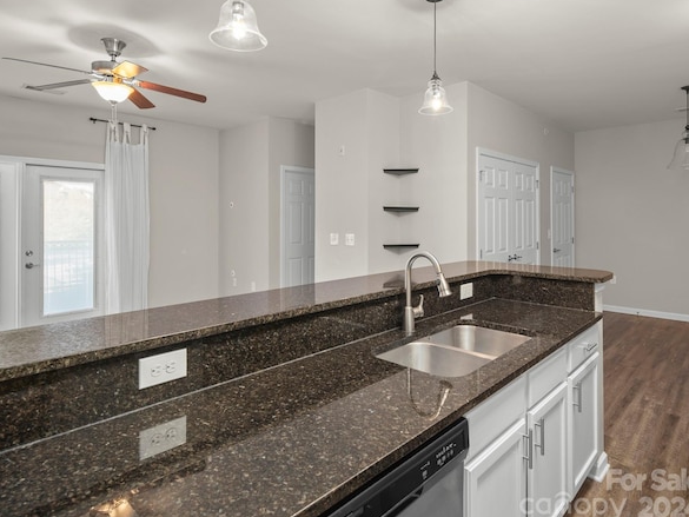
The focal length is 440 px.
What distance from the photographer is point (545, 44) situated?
3.29 meters

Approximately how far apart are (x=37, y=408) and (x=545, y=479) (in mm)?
1705

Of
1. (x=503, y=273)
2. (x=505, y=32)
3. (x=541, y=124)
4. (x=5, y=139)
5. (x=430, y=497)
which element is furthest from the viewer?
(x=541, y=124)

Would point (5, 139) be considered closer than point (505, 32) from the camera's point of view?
No

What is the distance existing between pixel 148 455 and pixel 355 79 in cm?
377

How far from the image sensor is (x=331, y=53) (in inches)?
136

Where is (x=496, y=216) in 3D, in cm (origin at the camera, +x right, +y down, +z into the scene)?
(161, -45, 466)

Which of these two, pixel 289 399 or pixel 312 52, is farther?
pixel 312 52

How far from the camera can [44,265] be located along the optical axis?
16.3ft

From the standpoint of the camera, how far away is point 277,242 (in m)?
5.65

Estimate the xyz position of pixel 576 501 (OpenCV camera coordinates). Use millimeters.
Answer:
(1115, 1165, 2114)

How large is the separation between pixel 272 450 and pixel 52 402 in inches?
19.8

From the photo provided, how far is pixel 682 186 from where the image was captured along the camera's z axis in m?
5.64

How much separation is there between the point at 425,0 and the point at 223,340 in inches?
94.0

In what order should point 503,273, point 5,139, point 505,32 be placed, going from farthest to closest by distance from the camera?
point 5,139
point 505,32
point 503,273

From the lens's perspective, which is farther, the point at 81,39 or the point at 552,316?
the point at 81,39

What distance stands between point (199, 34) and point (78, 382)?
113 inches

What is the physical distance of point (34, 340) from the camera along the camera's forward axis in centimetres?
111

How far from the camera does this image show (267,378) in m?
1.32

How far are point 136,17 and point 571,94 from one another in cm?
409

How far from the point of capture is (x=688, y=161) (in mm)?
4557

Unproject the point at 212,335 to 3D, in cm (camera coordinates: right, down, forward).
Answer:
(-37, 21, 124)

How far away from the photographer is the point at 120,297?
17.4ft
